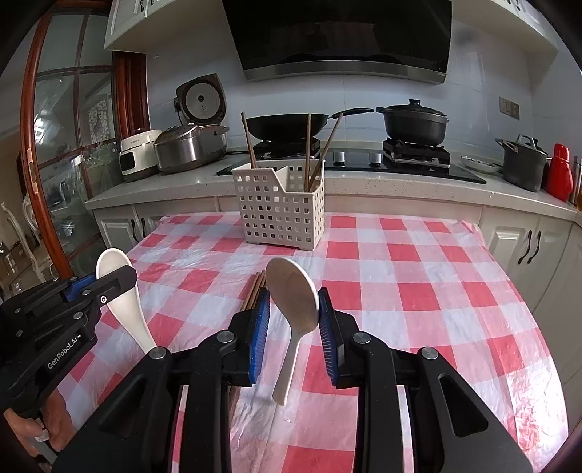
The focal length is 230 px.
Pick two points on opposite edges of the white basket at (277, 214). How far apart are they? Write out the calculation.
Physical size ≈ 16.3 cm
Edge pixels: (278, 160), (278, 244)
Size in pixels = 244 - 160 = 84 px
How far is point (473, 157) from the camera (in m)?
0.834
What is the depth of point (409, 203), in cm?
48.2
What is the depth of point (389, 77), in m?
0.763
